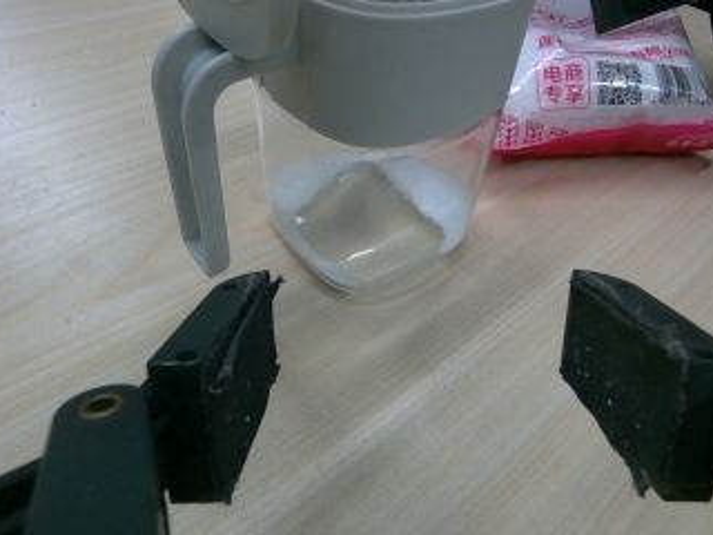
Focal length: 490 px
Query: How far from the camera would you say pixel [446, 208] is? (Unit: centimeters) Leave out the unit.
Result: 16.5
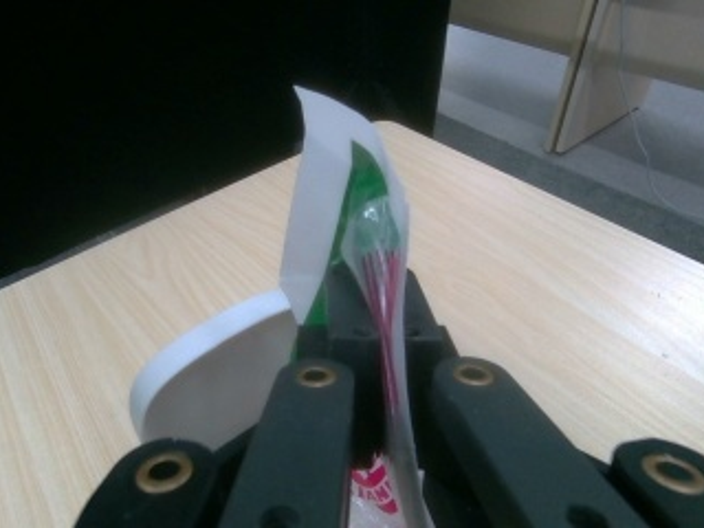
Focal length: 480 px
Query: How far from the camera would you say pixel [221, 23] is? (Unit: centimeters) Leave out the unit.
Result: 91.3
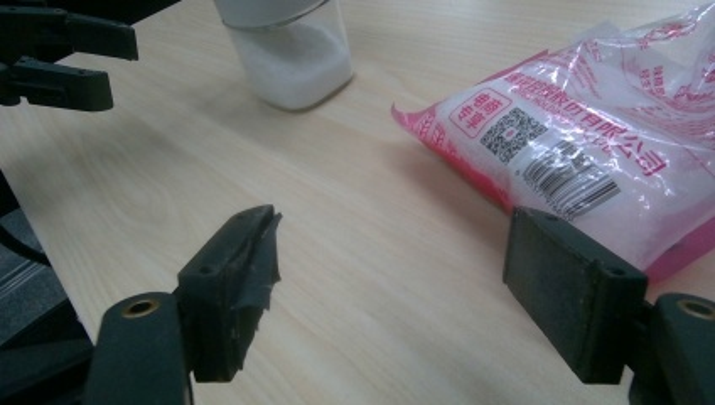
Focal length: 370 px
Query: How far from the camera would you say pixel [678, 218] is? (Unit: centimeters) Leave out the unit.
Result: 11.9
